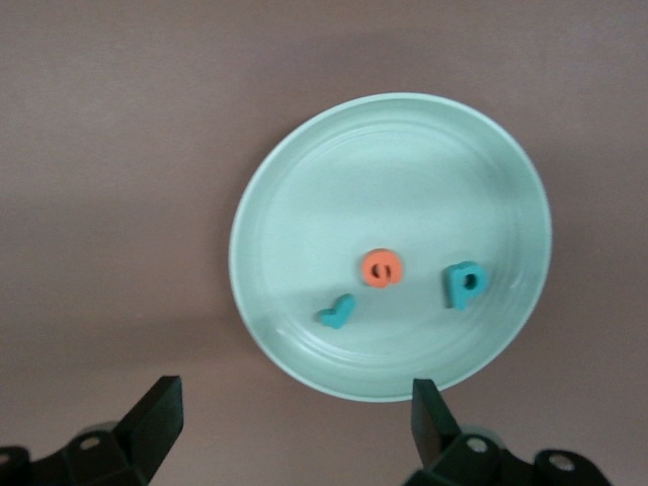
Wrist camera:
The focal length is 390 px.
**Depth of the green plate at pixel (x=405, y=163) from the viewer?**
24.4 cm

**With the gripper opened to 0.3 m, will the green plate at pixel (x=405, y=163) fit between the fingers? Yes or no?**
yes

